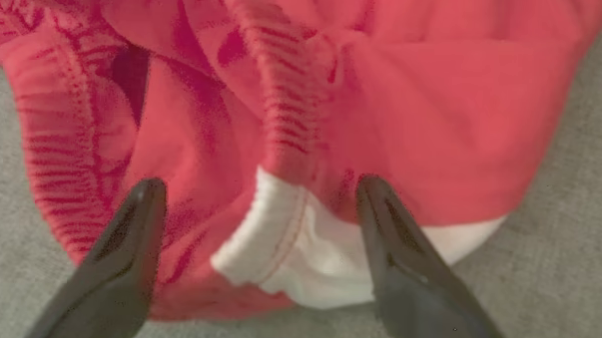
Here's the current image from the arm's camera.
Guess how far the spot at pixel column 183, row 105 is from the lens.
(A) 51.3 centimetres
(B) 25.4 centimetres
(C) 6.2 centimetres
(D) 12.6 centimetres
D
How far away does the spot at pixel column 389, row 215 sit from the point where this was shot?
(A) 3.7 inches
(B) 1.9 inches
A
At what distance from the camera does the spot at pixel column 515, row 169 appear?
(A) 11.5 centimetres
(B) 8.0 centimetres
A
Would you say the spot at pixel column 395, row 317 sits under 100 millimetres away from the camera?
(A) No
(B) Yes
B
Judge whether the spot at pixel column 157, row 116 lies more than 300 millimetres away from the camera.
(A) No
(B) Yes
A
